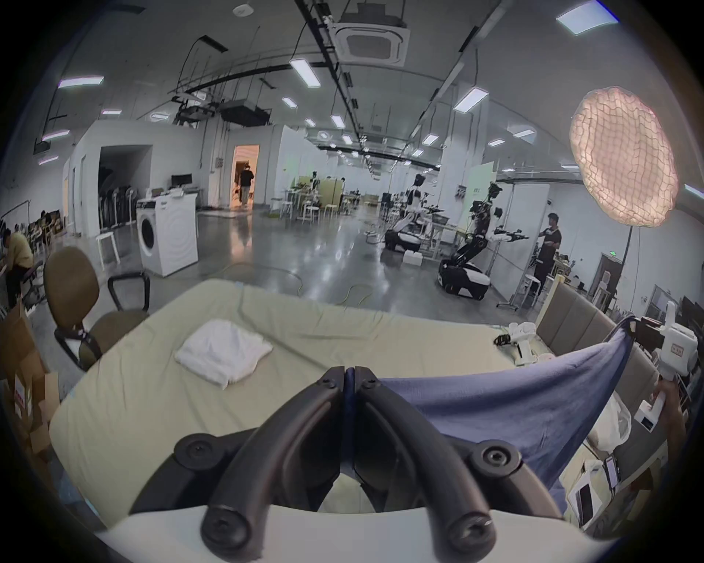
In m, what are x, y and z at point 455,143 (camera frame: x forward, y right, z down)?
(4.513, 2.871, -3.895)

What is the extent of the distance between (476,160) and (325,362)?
253.08 inches

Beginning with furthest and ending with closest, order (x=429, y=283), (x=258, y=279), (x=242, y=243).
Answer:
1. (x=242, y=243)
2. (x=429, y=283)
3. (x=258, y=279)

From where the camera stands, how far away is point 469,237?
2.43 m

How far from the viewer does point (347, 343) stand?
731 millimetres

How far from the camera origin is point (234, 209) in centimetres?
568.3

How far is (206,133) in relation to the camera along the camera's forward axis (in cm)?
447.8

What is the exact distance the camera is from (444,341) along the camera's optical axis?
0.82m

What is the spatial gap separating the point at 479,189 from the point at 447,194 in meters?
1.89

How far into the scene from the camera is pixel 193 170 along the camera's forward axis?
478.3cm

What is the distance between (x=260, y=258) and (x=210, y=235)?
171.3 cm

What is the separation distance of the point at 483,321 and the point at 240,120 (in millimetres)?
7817

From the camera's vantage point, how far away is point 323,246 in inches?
138.75

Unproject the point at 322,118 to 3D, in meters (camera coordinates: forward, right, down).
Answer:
(5.544, -1.027, -5.509)

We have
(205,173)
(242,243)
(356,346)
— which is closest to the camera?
(356,346)

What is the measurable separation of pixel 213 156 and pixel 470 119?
311.71 inches

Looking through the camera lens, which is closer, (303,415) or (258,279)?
(303,415)

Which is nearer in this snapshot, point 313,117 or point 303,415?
point 303,415

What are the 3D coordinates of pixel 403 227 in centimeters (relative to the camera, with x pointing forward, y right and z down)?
(387.1, 98.7, -106.2)

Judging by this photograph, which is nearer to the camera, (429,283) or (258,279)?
(258,279)

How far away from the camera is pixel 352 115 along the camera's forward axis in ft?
17.89

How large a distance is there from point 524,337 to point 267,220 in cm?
537.2

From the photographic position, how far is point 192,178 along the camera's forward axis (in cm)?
489.9
